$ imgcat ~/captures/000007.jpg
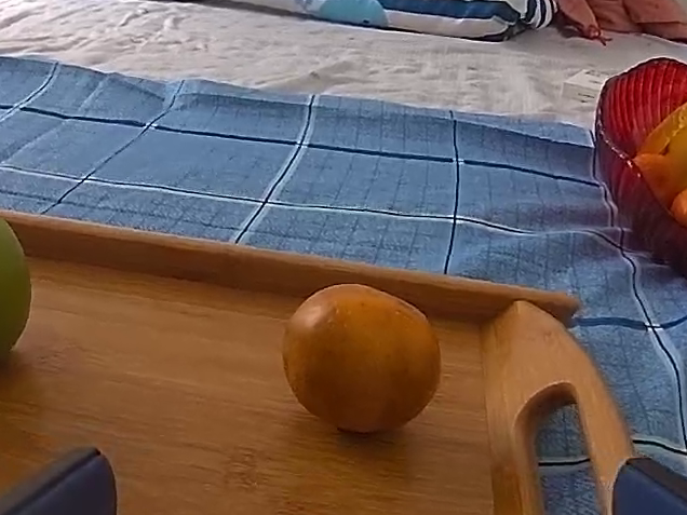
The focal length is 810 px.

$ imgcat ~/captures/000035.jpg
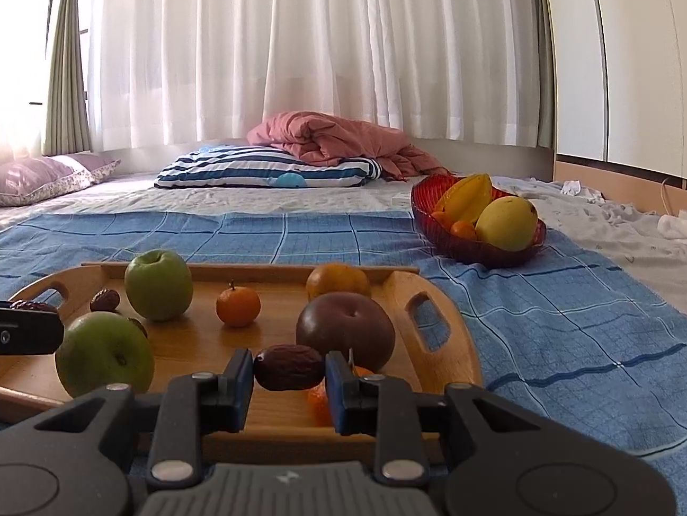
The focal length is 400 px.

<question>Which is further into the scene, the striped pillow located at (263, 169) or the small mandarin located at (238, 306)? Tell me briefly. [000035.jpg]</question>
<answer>The striped pillow, it's more distant.</answer>
